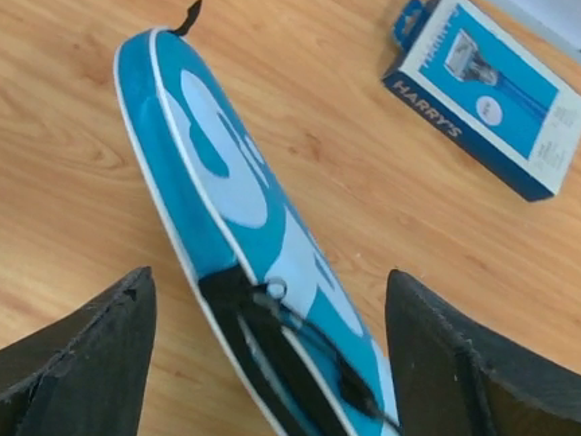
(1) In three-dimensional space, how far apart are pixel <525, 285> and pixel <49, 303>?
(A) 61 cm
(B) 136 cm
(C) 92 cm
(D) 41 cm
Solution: (D) 41 cm
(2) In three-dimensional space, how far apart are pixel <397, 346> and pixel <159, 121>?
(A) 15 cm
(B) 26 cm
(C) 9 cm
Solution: (A) 15 cm
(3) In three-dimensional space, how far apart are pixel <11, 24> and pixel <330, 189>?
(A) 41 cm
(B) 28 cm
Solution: (B) 28 cm
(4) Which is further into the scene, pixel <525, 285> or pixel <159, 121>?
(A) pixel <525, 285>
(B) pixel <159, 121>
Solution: (A) pixel <525, 285>
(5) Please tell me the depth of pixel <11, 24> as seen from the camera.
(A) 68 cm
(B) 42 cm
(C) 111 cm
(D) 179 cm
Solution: (B) 42 cm
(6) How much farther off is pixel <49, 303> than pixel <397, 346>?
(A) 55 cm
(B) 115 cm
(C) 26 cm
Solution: (C) 26 cm
